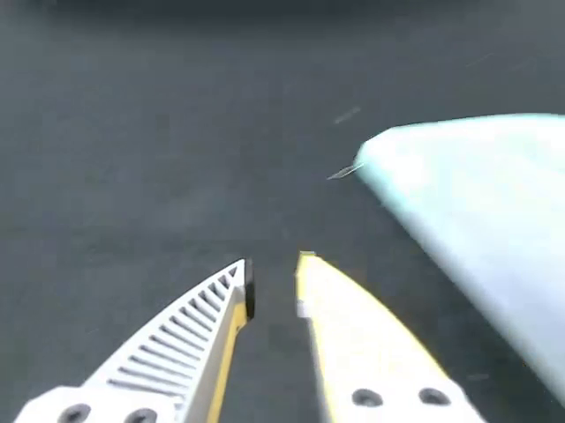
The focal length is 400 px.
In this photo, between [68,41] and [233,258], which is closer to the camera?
[233,258]

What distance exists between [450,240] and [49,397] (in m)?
0.206

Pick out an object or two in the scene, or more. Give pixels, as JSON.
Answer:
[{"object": "pouch", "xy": [477, 194]}]

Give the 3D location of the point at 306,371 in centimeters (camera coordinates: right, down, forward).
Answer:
(1.7, 8.2, 20.0)

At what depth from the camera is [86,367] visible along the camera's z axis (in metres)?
0.206

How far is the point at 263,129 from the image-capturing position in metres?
0.303

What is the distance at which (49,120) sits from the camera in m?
0.322

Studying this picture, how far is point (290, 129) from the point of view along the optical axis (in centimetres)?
30.1

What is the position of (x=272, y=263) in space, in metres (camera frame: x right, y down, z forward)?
(0.000, 0.033, 0.236)

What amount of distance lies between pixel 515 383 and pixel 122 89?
34.1cm

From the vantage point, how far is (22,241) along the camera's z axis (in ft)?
0.837

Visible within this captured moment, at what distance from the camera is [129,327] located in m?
0.217

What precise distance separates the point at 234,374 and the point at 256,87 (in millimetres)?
225

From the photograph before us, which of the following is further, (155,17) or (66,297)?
(155,17)

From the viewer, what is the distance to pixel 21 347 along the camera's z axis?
0.702 ft

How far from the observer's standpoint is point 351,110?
1.018 ft

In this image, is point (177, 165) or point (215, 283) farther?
point (177, 165)

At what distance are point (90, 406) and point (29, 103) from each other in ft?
1.131
